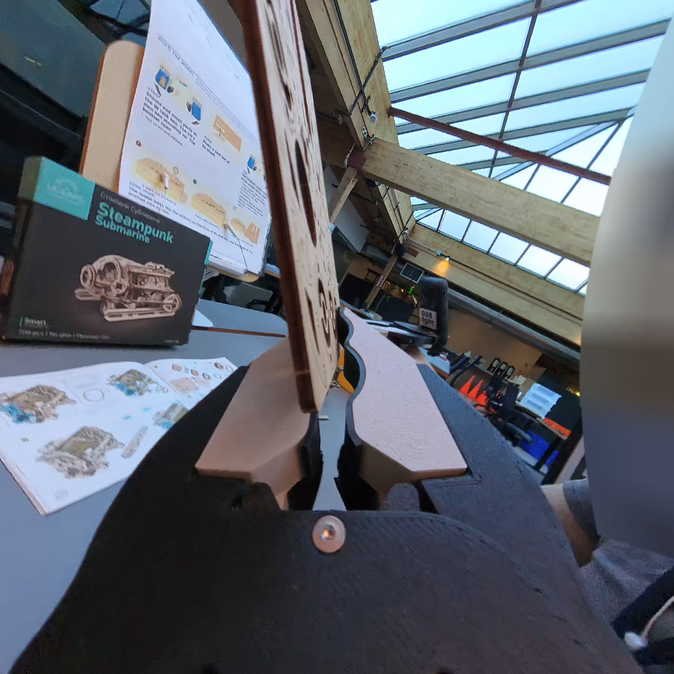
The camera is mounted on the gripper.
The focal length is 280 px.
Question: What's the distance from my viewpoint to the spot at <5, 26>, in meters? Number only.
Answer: 2.34

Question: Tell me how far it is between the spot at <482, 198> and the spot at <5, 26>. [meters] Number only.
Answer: 5.28

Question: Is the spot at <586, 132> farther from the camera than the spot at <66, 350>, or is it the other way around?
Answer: spot at <586, 132>

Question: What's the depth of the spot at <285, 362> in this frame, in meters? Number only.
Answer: 0.10

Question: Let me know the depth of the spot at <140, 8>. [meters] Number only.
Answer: 2.87

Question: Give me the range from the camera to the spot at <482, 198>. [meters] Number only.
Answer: 4.21

